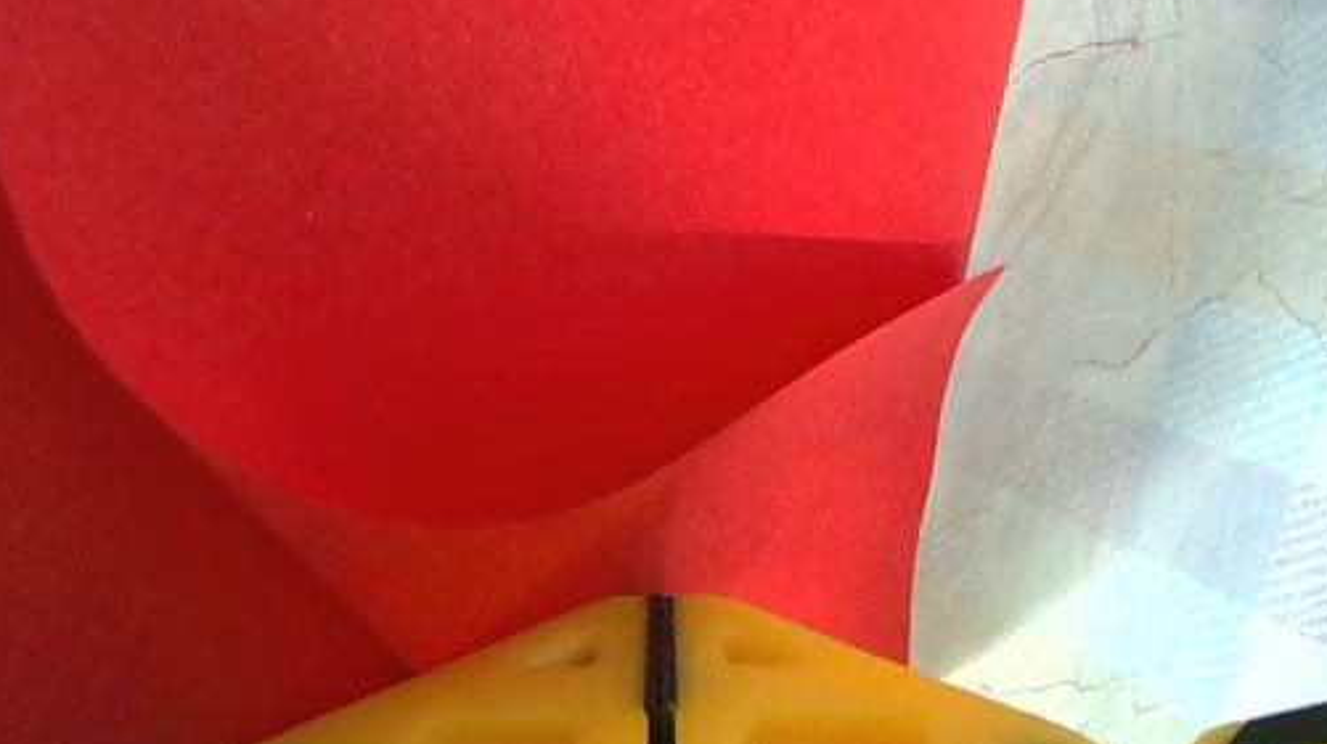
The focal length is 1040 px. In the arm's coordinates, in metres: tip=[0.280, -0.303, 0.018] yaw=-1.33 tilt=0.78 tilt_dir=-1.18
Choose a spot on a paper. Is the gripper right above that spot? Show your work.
Paper: pixel (478, 19)
Spot straight below the gripper: (640, 638)
Offset right in the picture ≈ -0.015 m
Offset up in the picture ≈ 0.057 m
Picture right, in the arm's axes = (cos(yaw), sin(yaw)) = (cos(-1.33), sin(-1.33)) = (0.238, -0.971)
Picture up, in the arm's axes = (-sin(yaw), cos(yaw)) = (0.971, 0.238)
Move = offset right · picture right + offset up · picture up = -0.015 · (0.238, -0.971) + 0.057 · (0.971, 0.238) = (0.052, 0.028) m
New position = tip + move = (0.280, -0.303) + (0.052, 0.028) = (0.332, -0.275) m
Length of the move = √(0.052² + 0.028²) = 0.059 m
Lined up (within 0.02 m)? 0.059 ≥ 0.02, so no
